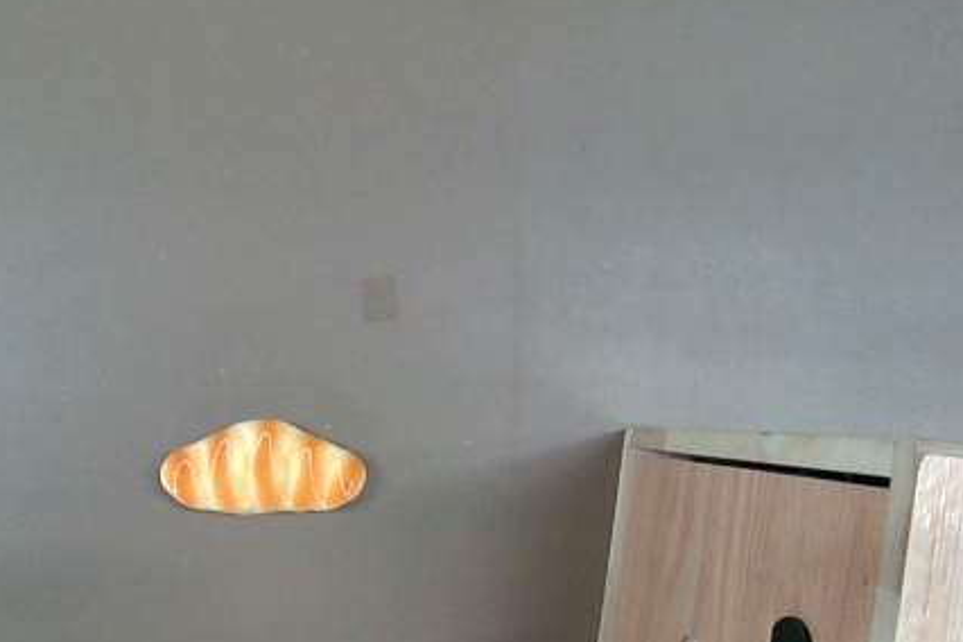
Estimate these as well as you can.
the croissant width across: 6.1 cm
the croissant maximum length: 13.5 cm
less depth (the croissant vs the top drawer): The top drawer
